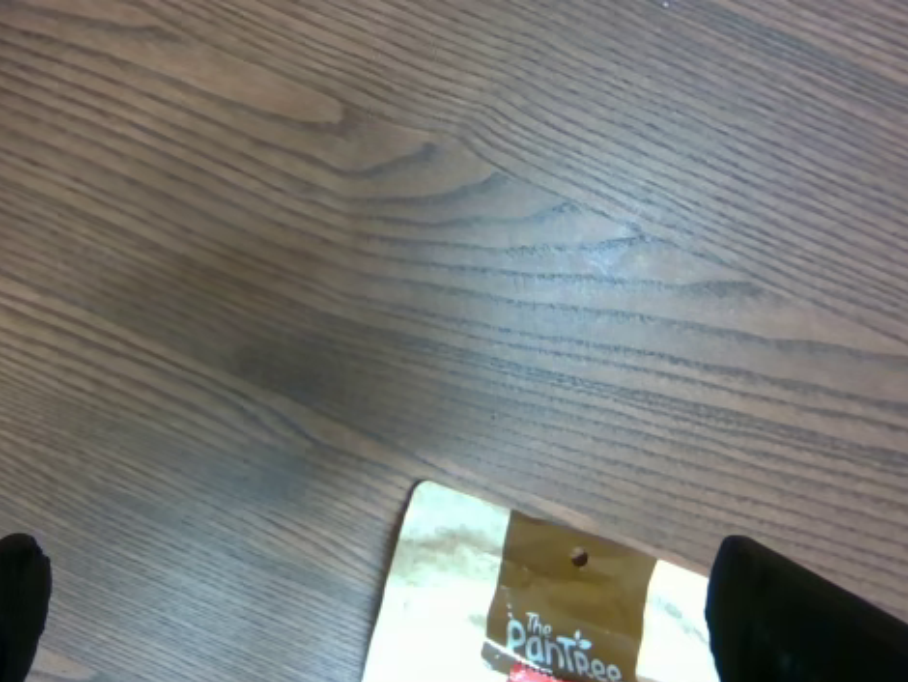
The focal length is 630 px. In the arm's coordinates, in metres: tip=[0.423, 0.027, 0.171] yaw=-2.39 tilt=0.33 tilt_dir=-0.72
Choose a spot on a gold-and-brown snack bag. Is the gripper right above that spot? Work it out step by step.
Gold-and-brown snack bag: pixel (514, 590)
Going straight down, the gripper lands at: (381, 378)
Error right in the image ≈ 0.057 m
Error up in the image ≈ -0.088 m
Image right, in the arm's axes = (cos(yaw), sin(yaw)) = (cos(-2.39), sin(-2.39)) = (-0.731, -0.683)
Image up, in the arm's axes = (-sin(yaw), cos(yaw)) = (0.683, -0.731)
Move = error right * image right + error up * image up = 0.057 * (-0.731, -0.683) + (-0.088) * (0.683, -0.731) = (-0.102, 0.025) m
Goal = tip + move = (0.423, 0.027) + (-0.102, 0.025) = (0.321, 0.052) m
Distance to move = sqrt((-0.102)^2 + 0.025^2) = 0.105 m
Lined up (within 0.02 m)? 0.105 >= 0.02, so no
